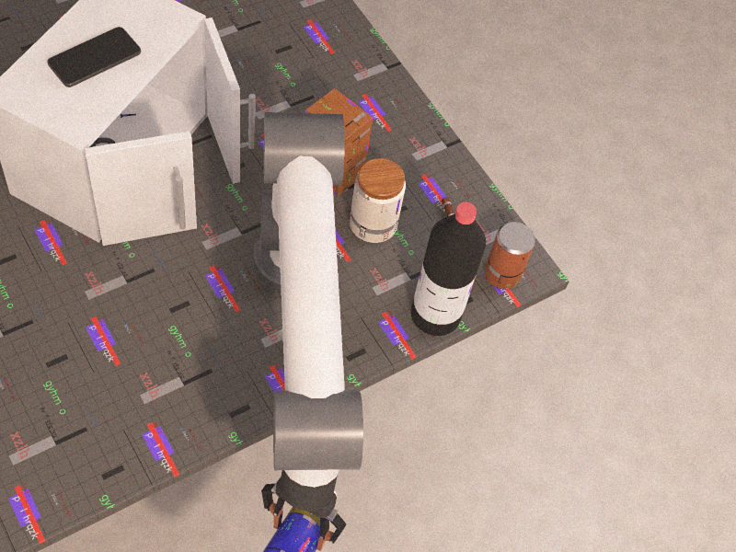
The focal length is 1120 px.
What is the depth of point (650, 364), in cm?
276.3
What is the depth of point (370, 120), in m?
1.946
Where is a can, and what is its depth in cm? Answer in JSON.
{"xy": [509, 255], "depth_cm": 188.9}
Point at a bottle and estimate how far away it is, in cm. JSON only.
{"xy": [448, 271], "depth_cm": 174.8}
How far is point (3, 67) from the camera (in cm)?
213.7
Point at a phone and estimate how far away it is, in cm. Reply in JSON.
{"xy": [94, 56], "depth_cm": 182.5}
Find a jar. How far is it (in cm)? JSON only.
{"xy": [377, 200], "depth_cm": 189.8}
